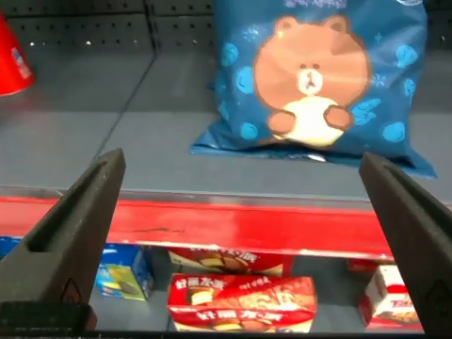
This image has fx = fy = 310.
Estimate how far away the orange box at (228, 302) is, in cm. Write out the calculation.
True size ≈ 24.4 cm
Edges: (168, 302), (316, 304)
Size in pixels = √((316 − 168)² + (304 − 302)²) = 148 px
Distance = focal length × true size / size in pixels = 310 × 24.4 / 148 = 51.1 cm
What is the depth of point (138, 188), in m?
0.26
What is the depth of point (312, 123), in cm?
24.4
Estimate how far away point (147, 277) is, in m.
0.62
